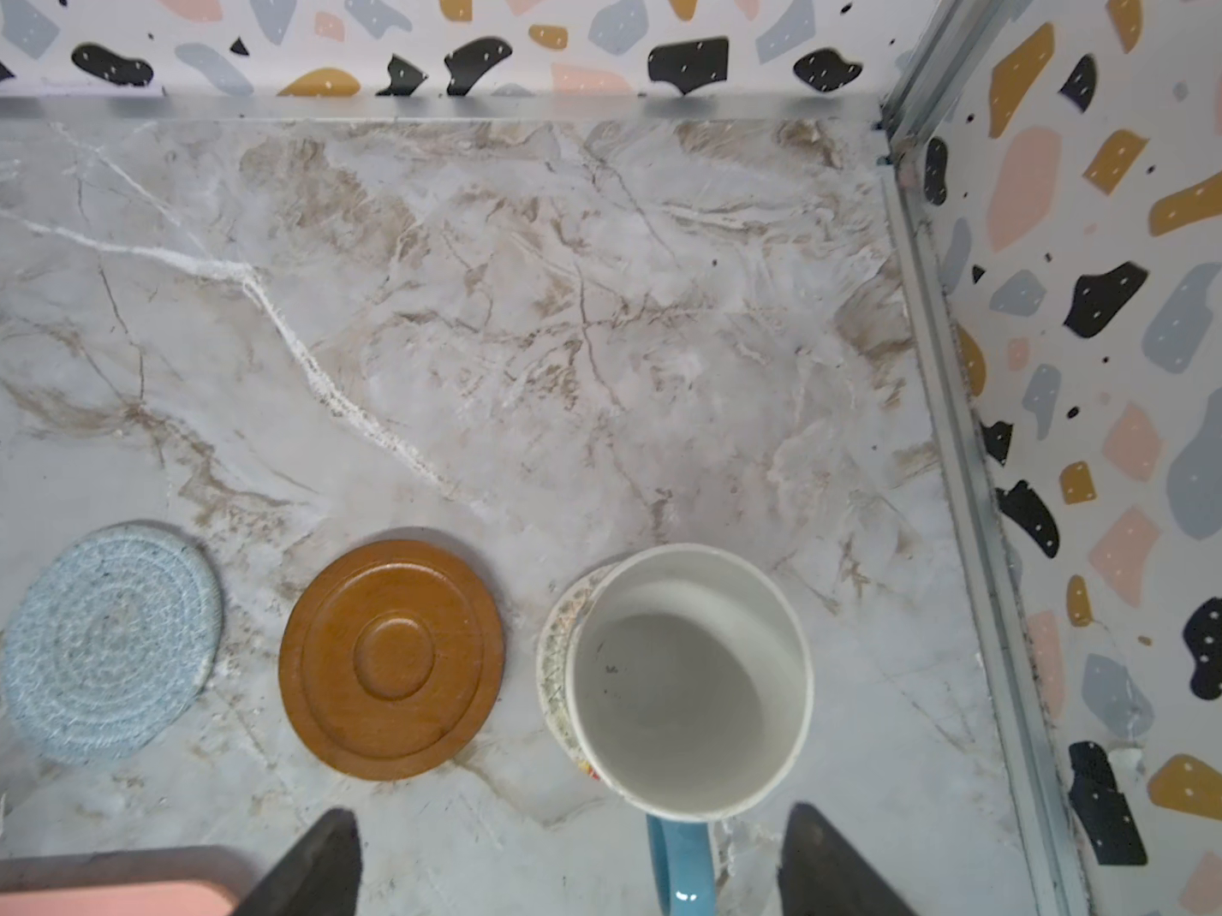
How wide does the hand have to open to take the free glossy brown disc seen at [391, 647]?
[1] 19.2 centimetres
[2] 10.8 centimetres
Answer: [2]
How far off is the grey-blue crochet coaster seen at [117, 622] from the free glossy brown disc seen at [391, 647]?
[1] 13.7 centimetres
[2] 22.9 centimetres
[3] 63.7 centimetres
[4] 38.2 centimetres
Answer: [1]
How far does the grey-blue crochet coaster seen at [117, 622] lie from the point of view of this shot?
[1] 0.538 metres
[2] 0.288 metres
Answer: [2]
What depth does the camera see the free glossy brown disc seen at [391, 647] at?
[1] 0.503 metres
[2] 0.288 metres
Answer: [2]
